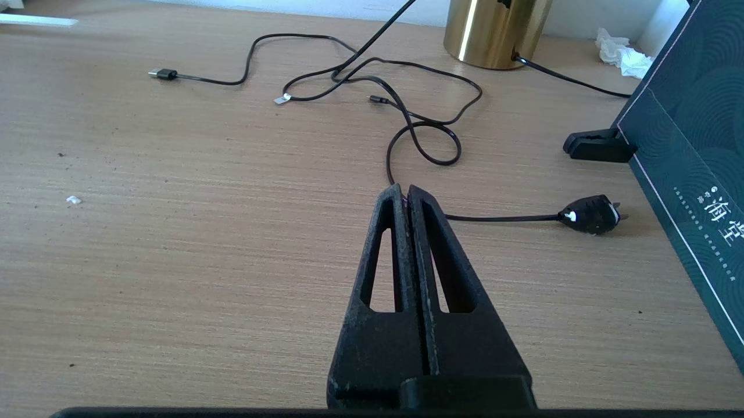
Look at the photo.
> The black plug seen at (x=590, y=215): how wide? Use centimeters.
3.4
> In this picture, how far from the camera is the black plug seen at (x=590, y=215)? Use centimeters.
32.4
